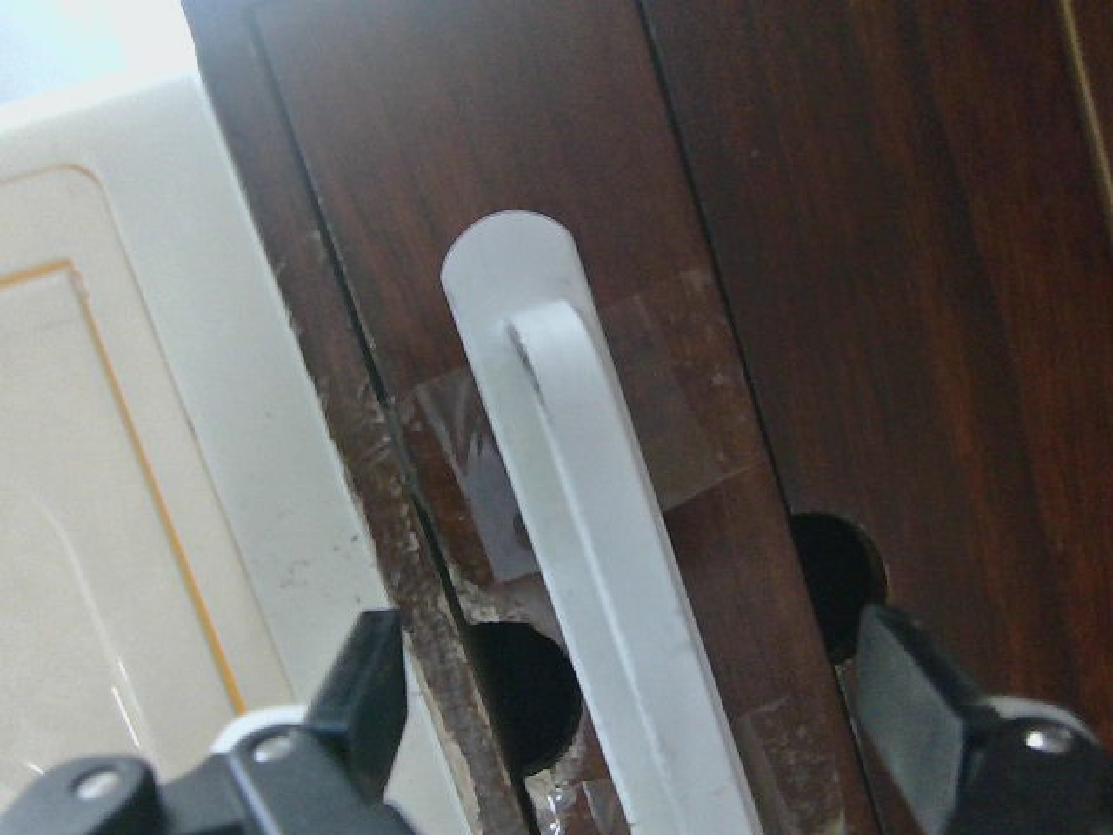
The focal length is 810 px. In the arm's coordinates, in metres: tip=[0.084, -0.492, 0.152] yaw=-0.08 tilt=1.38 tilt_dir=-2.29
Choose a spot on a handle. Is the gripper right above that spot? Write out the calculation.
Handle: at (515, 286)
Going straight down, the gripper lands at: (674, 596)
Gap right in the image ≈ -0.069 m
Gap up in the image ≈ 0.019 m
Image right, in the arm's axes = (cos(yaw), sin(yaw)) = (cos(-0.08), sin(-0.08)) = (0.997, -0.080)
Image up, in the arm's axes = (-sin(yaw), cos(yaw)) = (0.080, 0.997)
Move = gap right * image right + gap up * image up = -0.069 * (0.997, -0.080) + 0.019 * (0.080, 0.997) = (-0.067, 0.024) m
Goal = tip + move = (0.084, -0.492) + (-0.067, 0.024) = (0.017, -0.468) m
Distance to move = sqrt((-0.067)^2 + 0.024^2) = 0.071 m
Lined up (within 0.02 m)? 0.071 >= 0.02, so no
